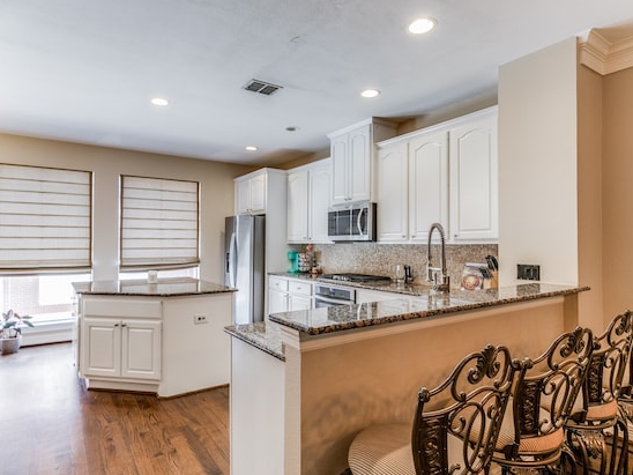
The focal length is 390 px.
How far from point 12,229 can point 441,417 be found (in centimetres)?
564

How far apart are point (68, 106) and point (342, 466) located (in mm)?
3981

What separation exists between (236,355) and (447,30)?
7.17 feet

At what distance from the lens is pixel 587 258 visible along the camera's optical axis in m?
2.43

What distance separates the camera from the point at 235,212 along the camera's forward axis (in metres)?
6.43

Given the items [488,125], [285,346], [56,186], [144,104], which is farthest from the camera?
[56,186]

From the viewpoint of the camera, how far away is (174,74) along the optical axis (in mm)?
3037

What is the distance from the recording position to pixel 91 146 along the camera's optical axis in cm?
537

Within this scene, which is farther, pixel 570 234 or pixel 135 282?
pixel 135 282

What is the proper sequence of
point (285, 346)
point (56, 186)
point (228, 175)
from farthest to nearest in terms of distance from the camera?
point (228, 175)
point (56, 186)
point (285, 346)

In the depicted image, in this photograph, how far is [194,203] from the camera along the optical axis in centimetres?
612

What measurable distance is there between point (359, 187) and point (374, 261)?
3.13ft

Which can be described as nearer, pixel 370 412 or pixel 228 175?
pixel 370 412

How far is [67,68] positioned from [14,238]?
3.01 metres

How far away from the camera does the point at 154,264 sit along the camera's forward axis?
227 inches

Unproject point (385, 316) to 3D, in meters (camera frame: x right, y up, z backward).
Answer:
(0.25, -0.29, -1.45)

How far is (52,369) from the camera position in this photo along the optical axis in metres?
4.16

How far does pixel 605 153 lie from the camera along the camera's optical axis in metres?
2.58

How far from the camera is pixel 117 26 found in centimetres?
235

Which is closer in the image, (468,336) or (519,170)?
(468,336)

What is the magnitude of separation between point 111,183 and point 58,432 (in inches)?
142

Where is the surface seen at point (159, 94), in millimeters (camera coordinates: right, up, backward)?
(-1361, 1248, -3460)

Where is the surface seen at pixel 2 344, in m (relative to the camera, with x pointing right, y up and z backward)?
(-3.67, -1.26, -4.73)
